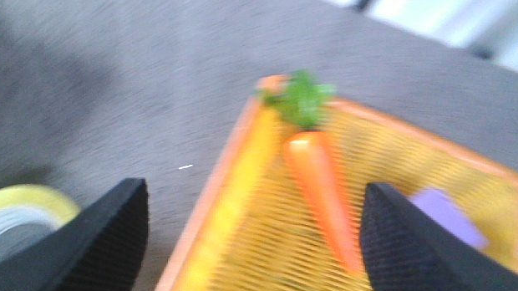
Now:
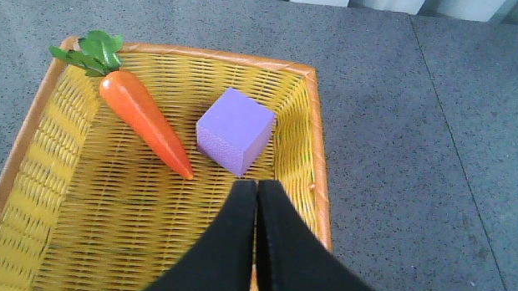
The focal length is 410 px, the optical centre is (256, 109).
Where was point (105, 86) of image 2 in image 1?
[297, 145]
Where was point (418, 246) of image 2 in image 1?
out of view
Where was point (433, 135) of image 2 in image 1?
out of view
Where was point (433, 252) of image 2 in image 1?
out of view
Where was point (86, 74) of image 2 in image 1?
[278, 120]
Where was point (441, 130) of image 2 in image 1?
out of view
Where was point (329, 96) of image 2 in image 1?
out of view
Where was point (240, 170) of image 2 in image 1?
hidden
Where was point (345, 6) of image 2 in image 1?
out of view
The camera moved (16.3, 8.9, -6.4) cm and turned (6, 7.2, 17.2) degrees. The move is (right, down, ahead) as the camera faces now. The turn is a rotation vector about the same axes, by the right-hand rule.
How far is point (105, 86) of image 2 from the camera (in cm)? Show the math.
Same point in image 1: (297, 145)
Lens distortion: small
Without the rotation = (297, 145) rotated by (-6, -7.2, -17.2) degrees = (262, 182)
Disparity in x = 262 − 105 = 157 px
Pixels from centre = 262 − 256 = 6 px
Depth = (focal length × move right − pixels from centre × move ahead) / disparity = (410 × 16.3 − 6 × (-6.4)) / 157 = (6683 − (-38.4)) / 157 = 6721.4 / 157 = 42.8 cm
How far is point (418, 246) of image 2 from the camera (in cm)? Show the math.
Same point in image 1: out of view, so can't triangulate
Estimated depth ≈ 45.0 cm
